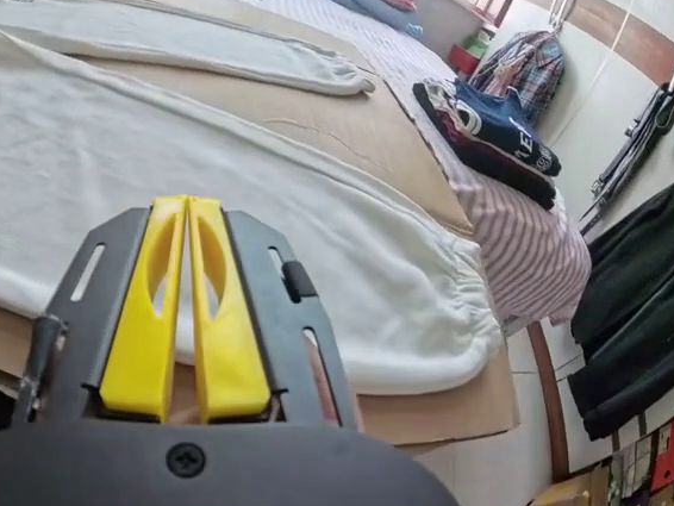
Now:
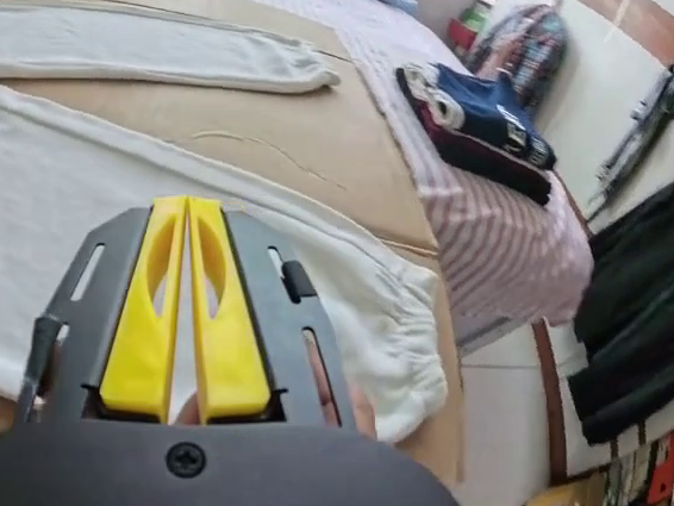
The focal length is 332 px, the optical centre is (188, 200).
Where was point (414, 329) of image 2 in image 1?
[470, 287]
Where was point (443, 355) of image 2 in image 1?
[489, 318]
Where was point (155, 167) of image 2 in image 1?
[241, 139]
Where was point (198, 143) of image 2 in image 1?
[269, 126]
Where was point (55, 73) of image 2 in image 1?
[126, 55]
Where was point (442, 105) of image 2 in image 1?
[463, 113]
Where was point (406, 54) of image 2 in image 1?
[420, 72]
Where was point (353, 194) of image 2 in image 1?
[400, 180]
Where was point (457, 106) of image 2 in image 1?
[476, 114]
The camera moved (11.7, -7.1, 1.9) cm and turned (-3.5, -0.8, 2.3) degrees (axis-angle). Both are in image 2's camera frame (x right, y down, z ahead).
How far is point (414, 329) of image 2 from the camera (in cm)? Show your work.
Match in image 1: (470, 287)
Lens distortion: too large to triangulate
Estimated depth ≈ 32.2 cm
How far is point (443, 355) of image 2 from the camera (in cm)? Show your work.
Match in image 1: (489, 318)
Lens distortion: too large to triangulate
Estimated depth ≈ 33.4 cm
